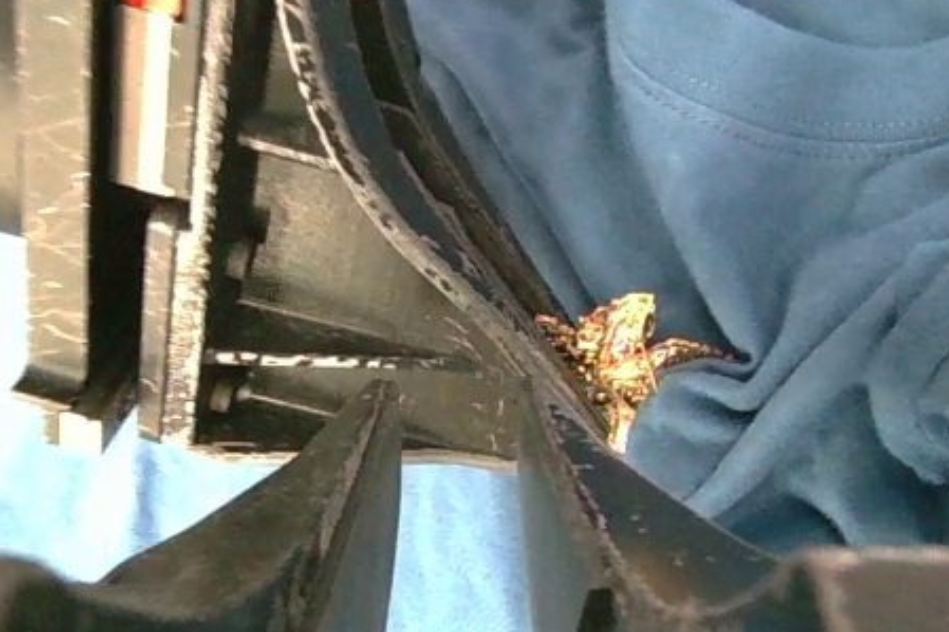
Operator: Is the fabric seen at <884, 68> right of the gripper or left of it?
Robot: Right.
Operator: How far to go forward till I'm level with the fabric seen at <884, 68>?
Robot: Approximately 6.0 cm.
